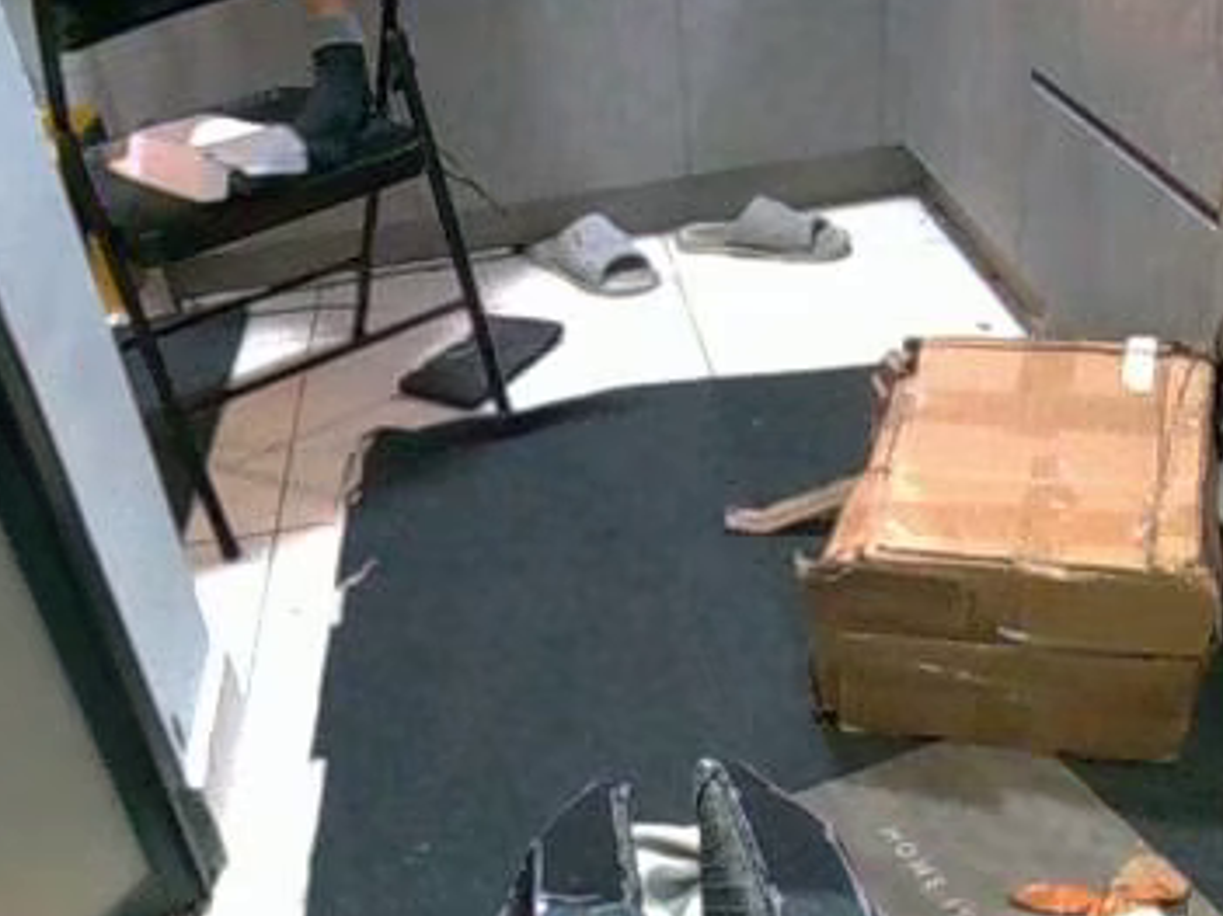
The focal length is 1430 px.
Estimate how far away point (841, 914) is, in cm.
8.3
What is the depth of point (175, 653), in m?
1.261
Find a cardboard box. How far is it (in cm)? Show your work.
Location: (1012, 586)
Endpoints: (827, 543), (1218, 552)
Size in pixels = sqrt((1218 - 827)**2 + (552 - 543)**2) = 391 px
Physical size ~ 29.3 cm
Depth = focal length * physical size / size in pixels = 1430 * 29.3 / 391 = 107.2 cm
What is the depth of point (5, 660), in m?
1.021
